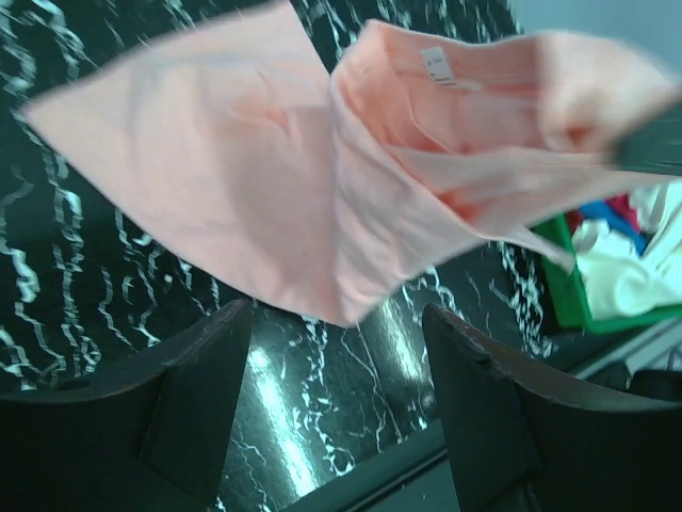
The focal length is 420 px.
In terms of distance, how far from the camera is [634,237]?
56.0cm

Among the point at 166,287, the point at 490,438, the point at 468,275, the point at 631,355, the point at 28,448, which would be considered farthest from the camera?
the point at 631,355

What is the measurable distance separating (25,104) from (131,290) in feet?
0.74

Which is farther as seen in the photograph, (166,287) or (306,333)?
(306,333)

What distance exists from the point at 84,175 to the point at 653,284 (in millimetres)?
708

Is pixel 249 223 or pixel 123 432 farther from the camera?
pixel 249 223

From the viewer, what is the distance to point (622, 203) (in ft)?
1.86

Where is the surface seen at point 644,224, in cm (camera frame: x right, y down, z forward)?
(41.4, -4.8, 56.3)

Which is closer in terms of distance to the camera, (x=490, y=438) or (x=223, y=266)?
(x=490, y=438)

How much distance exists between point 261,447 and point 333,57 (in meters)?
0.51

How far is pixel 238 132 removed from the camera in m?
0.46

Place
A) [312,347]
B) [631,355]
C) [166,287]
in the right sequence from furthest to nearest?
[631,355] → [312,347] → [166,287]

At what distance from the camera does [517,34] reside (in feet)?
2.43

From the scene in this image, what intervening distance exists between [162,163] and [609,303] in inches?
23.08

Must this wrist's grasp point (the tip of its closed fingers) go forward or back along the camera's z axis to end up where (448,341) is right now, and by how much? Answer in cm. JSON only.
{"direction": "back", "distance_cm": 2.7}

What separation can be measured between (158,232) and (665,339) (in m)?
0.77

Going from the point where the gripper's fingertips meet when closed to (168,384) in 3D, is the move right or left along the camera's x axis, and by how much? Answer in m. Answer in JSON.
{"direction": "left", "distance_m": 0.032}

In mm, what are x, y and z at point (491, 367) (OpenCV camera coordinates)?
(32, 23, 89)

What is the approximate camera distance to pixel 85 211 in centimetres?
42.0

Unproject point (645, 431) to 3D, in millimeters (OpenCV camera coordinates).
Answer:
(33, 19, 45)

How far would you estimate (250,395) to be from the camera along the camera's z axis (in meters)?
0.43

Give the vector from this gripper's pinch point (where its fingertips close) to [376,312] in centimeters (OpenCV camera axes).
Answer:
(4.3, 4.3, 35.2)

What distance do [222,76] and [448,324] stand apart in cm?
45.4

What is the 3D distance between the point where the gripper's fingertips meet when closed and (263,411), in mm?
322

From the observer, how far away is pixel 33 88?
1.425 ft

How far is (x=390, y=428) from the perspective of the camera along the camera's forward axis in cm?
47.0

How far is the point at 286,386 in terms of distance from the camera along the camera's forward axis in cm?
44.3
